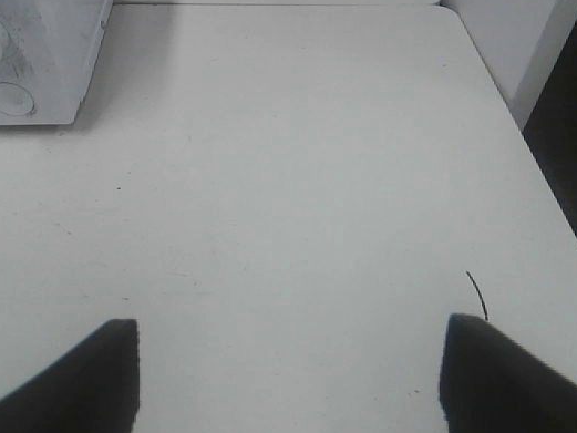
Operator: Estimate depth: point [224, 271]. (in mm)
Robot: 427
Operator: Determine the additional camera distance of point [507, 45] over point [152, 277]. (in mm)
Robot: 160
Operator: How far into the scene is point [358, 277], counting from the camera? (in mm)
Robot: 429
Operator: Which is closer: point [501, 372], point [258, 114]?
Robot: point [501, 372]
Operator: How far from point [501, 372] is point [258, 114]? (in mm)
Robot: 485
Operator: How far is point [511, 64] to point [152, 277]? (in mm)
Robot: 421
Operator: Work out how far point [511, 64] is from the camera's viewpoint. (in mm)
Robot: 576
